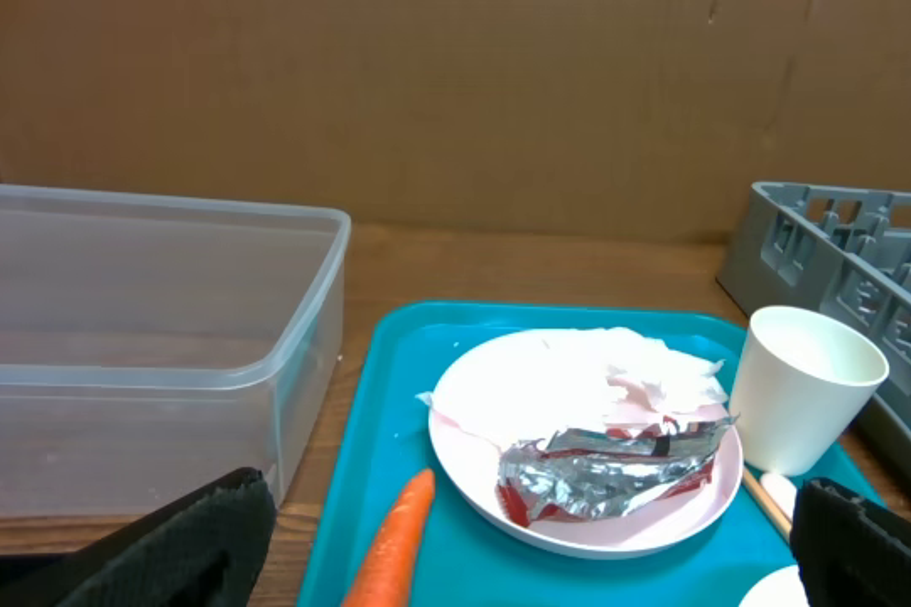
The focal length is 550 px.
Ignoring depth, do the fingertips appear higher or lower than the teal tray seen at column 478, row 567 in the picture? Higher
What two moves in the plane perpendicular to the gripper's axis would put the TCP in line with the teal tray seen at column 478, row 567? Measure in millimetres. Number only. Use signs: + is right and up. (-26, -153)
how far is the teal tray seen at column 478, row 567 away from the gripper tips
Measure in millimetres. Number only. 188
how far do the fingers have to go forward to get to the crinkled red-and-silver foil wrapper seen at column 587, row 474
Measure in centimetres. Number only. 13.6
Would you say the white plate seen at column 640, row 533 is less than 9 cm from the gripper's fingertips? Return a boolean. False
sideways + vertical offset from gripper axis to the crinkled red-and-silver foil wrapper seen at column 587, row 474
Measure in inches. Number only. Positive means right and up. (+1.1, -4.8)
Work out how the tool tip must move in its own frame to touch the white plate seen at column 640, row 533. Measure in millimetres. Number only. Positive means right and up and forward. (+54, -154, +127)
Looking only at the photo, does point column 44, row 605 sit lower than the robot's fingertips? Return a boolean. True
